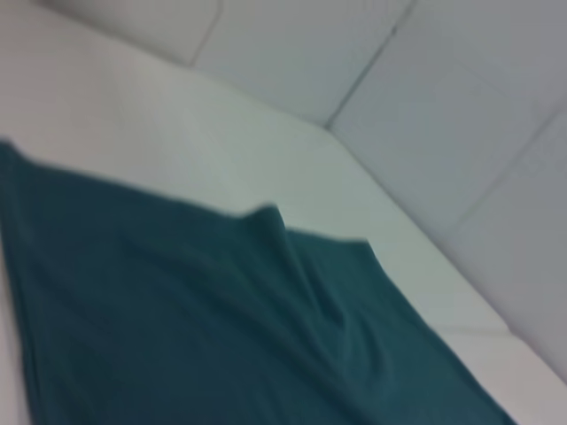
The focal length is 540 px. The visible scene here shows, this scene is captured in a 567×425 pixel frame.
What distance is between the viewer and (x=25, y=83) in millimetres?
576

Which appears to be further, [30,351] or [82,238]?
[82,238]

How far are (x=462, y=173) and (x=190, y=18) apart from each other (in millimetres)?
559

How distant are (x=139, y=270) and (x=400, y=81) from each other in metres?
0.846

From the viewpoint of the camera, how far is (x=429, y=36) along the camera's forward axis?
1.091 m

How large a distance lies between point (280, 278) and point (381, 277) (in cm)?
21.2

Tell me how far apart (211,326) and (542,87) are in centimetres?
77.1

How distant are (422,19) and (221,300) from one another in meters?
0.868

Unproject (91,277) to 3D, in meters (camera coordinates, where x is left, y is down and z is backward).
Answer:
(0.136, 0.045, -0.398)

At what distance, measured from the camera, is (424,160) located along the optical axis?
1.068 m

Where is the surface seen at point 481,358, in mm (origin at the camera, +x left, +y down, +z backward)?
(-267, 186, -714)

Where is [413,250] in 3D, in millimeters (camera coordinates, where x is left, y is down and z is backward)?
(-229, 57, -912)

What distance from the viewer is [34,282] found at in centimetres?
36.3

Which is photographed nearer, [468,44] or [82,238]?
[82,238]

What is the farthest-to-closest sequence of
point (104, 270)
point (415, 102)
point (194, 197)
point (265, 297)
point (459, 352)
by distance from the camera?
point (415, 102) > point (459, 352) > point (194, 197) > point (265, 297) > point (104, 270)

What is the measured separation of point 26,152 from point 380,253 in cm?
50.8

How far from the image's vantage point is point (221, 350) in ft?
1.363

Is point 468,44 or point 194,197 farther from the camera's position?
point 468,44

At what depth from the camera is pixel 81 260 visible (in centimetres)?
40.6

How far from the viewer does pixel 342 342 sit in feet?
1.744

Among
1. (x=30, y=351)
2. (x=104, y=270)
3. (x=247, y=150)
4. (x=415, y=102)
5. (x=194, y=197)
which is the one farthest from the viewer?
(x=415, y=102)

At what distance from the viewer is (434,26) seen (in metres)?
1.085

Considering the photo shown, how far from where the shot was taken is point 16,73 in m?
0.582
